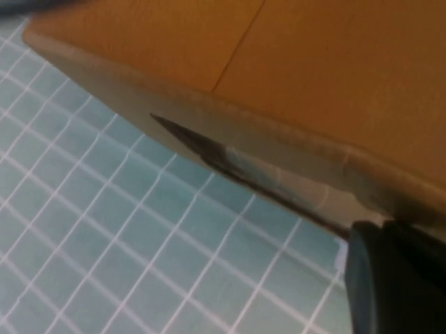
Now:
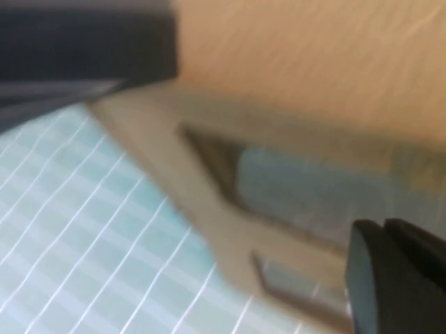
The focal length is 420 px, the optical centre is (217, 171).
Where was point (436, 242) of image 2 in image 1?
on the gripper
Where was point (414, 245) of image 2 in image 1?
on the gripper
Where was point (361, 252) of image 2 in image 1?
on the gripper
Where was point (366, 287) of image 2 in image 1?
on the gripper
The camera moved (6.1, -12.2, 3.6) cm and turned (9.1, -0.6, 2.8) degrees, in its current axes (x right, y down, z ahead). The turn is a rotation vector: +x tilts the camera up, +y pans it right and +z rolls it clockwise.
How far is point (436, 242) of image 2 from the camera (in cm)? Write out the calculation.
In image 1: it moves with the camera, so can't triangulate
Depth by eye ≈ 9.3 cm
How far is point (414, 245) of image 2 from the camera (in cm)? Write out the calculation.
In image 1: it moves with the camera, so can't triangulate
Depth by eye ≈ 9.0 cm
